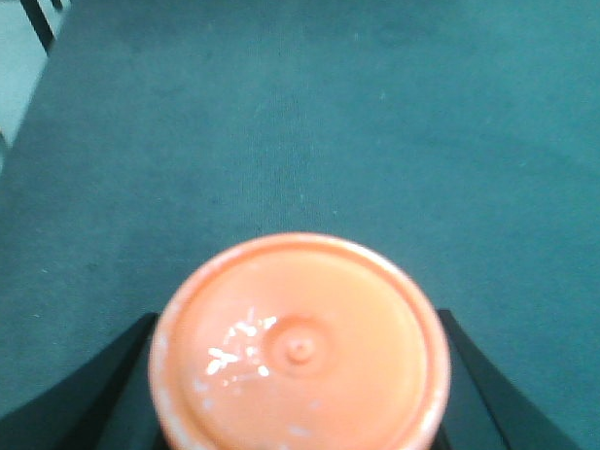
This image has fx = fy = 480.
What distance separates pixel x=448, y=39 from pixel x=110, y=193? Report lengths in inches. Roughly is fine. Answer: 18 in
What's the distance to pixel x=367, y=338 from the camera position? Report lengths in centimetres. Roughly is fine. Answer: 9 cm
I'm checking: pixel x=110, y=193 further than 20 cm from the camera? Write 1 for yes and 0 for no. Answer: 1
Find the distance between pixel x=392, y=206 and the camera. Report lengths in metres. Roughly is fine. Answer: 0.48 m
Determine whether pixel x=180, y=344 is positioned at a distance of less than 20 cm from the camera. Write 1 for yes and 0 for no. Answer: 1
